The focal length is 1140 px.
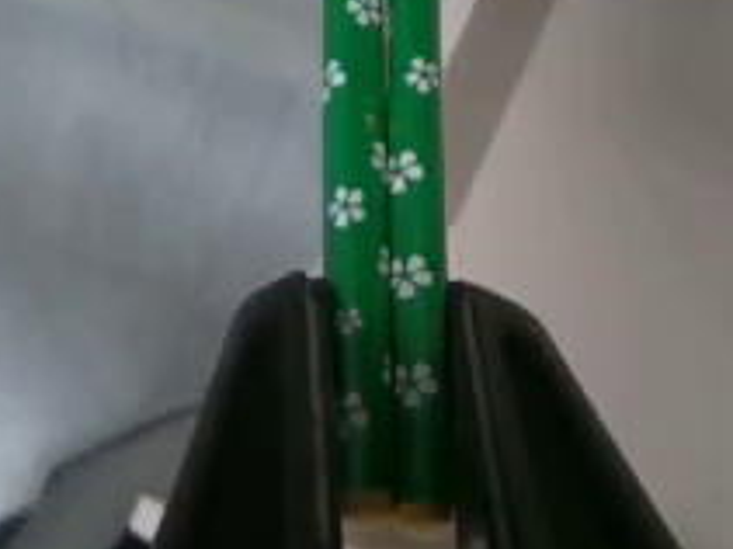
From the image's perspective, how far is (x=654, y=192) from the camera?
26.60 inches

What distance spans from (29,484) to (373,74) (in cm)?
109.5

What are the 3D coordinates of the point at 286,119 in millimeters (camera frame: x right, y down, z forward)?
(-81, -150, 1119)

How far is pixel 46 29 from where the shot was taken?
3.969 feet

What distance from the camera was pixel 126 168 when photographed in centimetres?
116.0

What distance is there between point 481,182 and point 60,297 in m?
0.611

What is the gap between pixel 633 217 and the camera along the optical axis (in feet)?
2.225

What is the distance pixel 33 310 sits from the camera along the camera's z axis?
3.836 feet

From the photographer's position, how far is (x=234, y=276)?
3.646 feet

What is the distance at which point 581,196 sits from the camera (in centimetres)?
68.9

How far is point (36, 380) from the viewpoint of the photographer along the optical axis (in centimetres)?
115.7

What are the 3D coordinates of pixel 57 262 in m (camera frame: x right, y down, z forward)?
(-0.323, -0.013, 1.169)

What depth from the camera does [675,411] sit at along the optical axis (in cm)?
65.9

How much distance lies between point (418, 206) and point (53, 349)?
1.079 meters

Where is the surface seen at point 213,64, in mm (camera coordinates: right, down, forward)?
(-156, -210, 1148)
